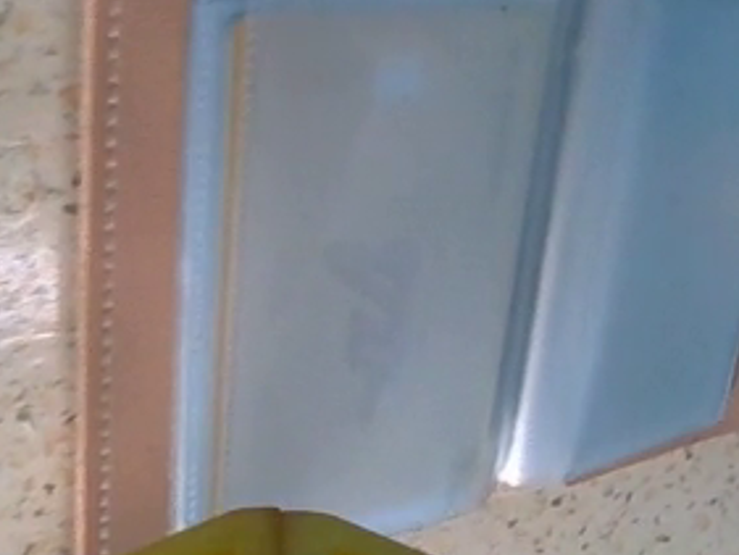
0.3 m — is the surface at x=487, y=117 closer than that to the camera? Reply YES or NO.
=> YES.
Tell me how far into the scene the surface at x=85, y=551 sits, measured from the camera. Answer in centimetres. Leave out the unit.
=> 15.5
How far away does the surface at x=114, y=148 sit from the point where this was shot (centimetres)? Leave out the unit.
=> 13.3
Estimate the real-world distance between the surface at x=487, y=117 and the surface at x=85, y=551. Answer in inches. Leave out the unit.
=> 3.6
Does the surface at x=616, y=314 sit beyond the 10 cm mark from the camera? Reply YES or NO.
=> YES.
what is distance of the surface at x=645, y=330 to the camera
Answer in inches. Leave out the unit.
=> 8.0
